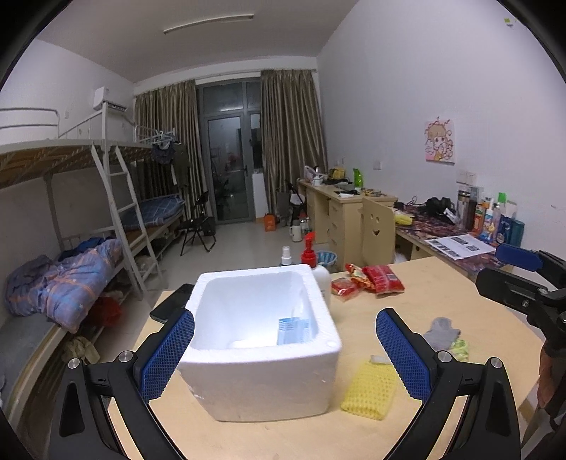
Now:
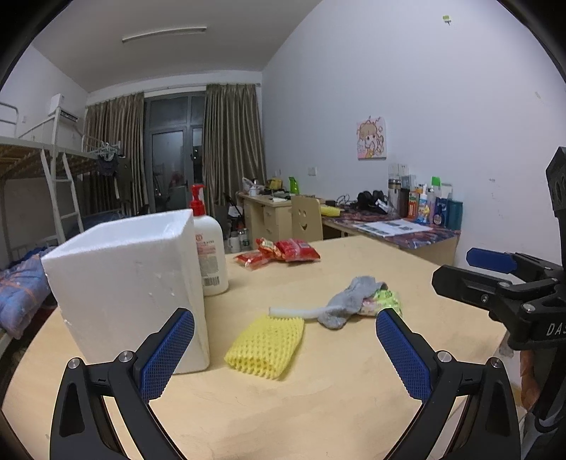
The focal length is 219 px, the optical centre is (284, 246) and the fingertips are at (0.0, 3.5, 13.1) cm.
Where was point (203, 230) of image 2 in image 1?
[316, 279]
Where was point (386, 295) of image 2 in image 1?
[460, 344]
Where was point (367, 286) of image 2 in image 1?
[446, 331]
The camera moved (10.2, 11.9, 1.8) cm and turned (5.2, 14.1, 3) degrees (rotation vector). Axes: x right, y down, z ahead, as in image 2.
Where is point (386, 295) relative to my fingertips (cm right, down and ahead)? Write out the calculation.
Match in image 1: (460, 344)
Lens distortion: too large to triangulate
Depth ≈ 31.5 cm
Right of the camera ≈ 16.2 cm
Down from the camera ≈ 7.8 cm
From the fingertips = (right, down, depth) − fingertips = (16.2, 7.8, 31.5) − (0.0, 3.5, 13.1) = (16.2, 4.3, 18.4) cm
Between the fingers? no
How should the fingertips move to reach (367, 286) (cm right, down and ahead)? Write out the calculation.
Match in image 1: (446, 331)
Lens distortion: too large to triangulate
Depth ≈ 35.0 cm
Right of the camera ≈ 14.2 cm
Down from the camera ≈ 6.8 cm
From the fingertips = (right, down, depth) − fingertips = (14.2, 6.8, 35.0) − (0.0, 3.5, 13.1) = (14.2, 3.3, 21.9) cm
Between the fingers? no
